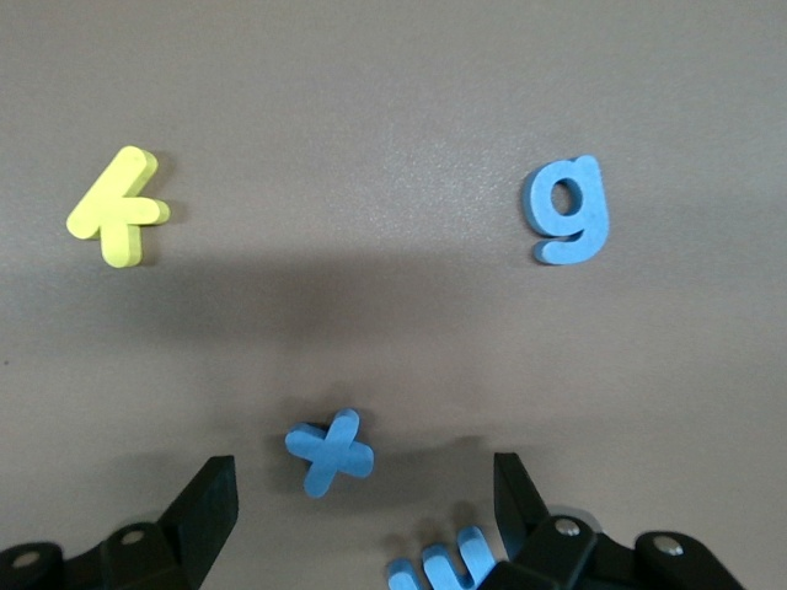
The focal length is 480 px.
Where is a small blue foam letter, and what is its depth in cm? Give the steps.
Pixel: (583, 226)
Edges: (556, 161), (576, 262)
Size in pixels = √((576 − 556)² + (262 − 161)²) = 103 px
Real size ≈ 3.2 cm
Distance from the camera = focal length × real size / size in pixels = 480 × 3.2 / 103 = 14.9 cm
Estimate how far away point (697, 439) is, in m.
0.17
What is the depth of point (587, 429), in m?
0.16
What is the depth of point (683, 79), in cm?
15.2
